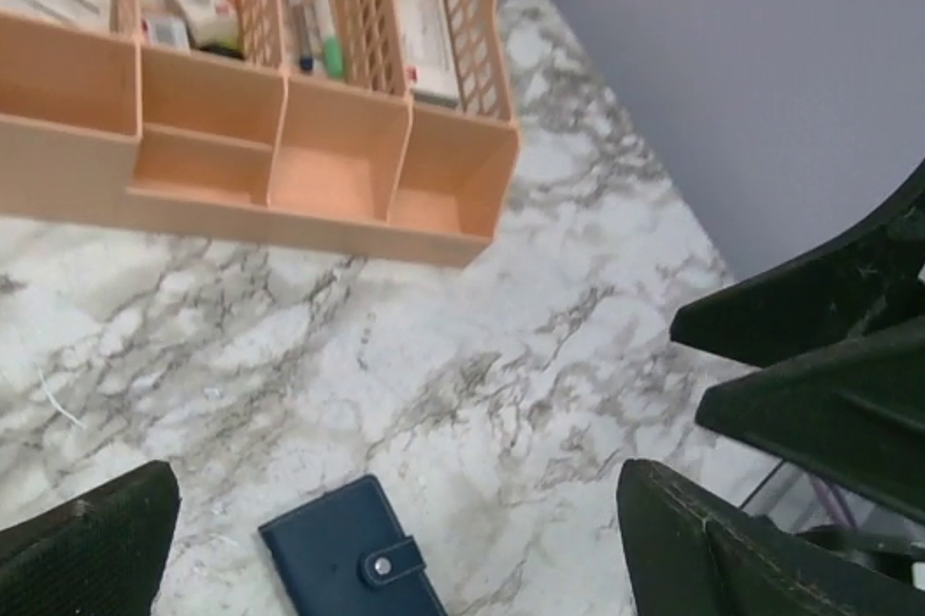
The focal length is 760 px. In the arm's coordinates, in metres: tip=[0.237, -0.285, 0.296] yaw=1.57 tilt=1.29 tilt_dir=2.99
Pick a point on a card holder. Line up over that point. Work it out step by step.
Card holder: at (351, 565)
Where the gripper would land: (156, 608)
Gap right in the picture ≈ 0.100 m
Gap up in the picture ≈ 0.026 m
Picture right, in the arm's axes = (cos(yaw), sin(yaw)) = (cos(1.57), sin(1.57)) = (0.001, 1.000)
Picture up, in the arm's axes = (-sin(yaw), cos(yaw)) = (-1.000, 0.001)
Move = gap right · picture right + gap up · picture up = 0.100 · (0.001, 1.000) + 0.026 · (-1.000, 0.001) = (-0.026, 0.100) m
Goal = tip + move = (0.237, -0.285) + (-0.026, 0.100) = (0.211, -0.185) m
Distance to move = √((-0.026)² + 0.100²) = 0.103 m
Lined up already (within 0.02 m)? 0.103 ≥ 0.02, so no
